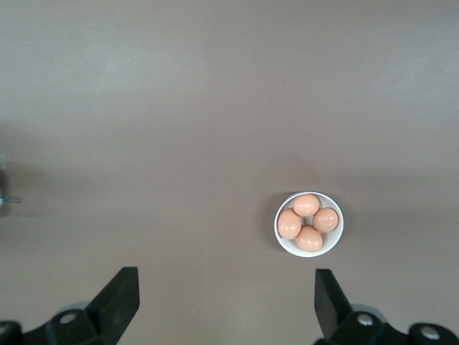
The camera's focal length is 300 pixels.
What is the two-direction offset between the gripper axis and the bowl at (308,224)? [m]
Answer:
Go 0.121 meters right and 0.090 meters down.
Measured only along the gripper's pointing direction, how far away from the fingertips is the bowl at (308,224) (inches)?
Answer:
Looks like 14.6 inches.
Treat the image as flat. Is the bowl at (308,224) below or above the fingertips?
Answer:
The bowl at (308,224) appears above the fingertips in the image.
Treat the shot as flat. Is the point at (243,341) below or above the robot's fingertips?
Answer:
In the shot, the point at (243,341) is below the robot's fingertips.
